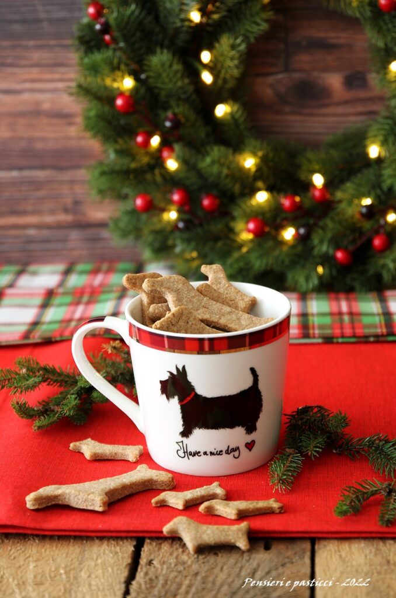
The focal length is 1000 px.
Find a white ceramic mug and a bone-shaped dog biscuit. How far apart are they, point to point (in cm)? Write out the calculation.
White ceramic mug: at (202, 388), depth ≈ 52.5 cm
Bone-shaped dog biscuit: at (101, 490), depth ≈ 52.1 cm
Gap in the image plane ≈ 7.5 cm
Depth gap = 52.5 − 52.1 = 0.4 cm
Total distance = √(gap in the image plane² + depth gap²) = √(7.5² + 0.4²) = 7.5 cm
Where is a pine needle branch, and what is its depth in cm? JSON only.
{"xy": [67, 386], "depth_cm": 63.1}
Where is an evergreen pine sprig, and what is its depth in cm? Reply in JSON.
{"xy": [305, 441], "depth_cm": 55.8}
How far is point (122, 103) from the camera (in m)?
0.823
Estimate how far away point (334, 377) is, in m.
0.661
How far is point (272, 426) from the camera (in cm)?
55.2
